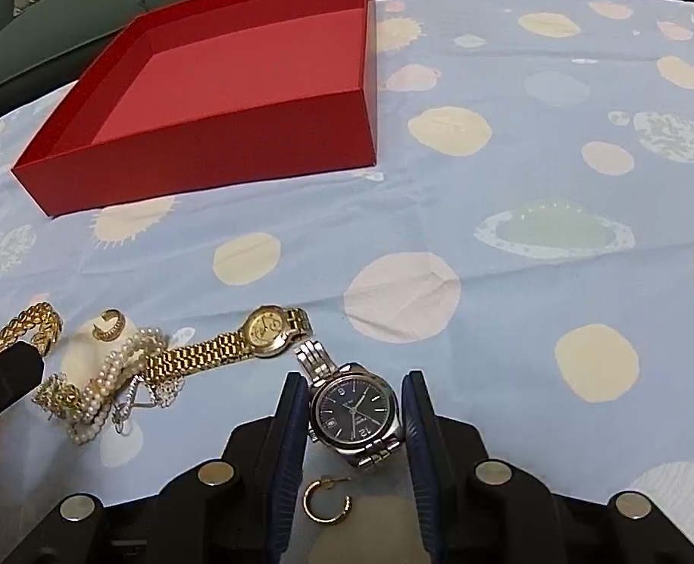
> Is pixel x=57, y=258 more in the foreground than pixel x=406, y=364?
no
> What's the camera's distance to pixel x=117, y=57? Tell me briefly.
In this image, the depth of pixel x=117, y=57 is roughly 35.9 centimeters.
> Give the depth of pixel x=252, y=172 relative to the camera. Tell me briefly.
The camera is separated from pixel x=252, y=172 by 25.0 centimeters.
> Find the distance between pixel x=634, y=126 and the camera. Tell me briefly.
The camera is separated from pixel x=634, y=126 by 22.7 centimeters.
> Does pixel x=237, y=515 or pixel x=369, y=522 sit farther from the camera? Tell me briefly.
Measured from the camera, the farther of pixel x=237, y=515 and pixel x=369, y=522 is pixel x=369, y=522.
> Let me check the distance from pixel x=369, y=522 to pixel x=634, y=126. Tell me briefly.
The segment joining pixel x=369, y=522 and pixel x=634, y=126 has a length of 25.1 centimeters.
